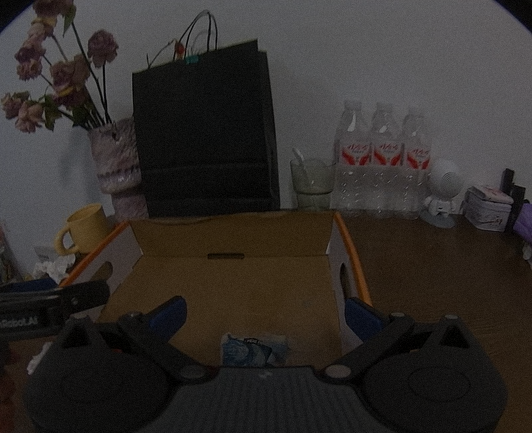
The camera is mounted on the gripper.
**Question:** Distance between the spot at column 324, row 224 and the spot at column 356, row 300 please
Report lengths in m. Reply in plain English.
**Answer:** They're about 0.229 m apart.

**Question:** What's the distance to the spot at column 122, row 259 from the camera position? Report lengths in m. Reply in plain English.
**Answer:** It's roughly 0.345 m from the lens.

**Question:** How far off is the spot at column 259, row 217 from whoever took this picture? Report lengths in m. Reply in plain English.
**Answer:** 0.342 m or so.

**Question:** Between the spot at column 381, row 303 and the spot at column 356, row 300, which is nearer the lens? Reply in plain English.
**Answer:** The spot at column 356, row 300, it seems.

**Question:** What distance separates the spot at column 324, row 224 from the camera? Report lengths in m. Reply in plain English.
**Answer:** About 0.339 m.

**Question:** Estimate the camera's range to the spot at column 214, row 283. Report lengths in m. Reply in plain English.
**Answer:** That's 0.328 m.

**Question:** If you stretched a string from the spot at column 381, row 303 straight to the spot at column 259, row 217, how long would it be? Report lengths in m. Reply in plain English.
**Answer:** I'd say 0.199 m.

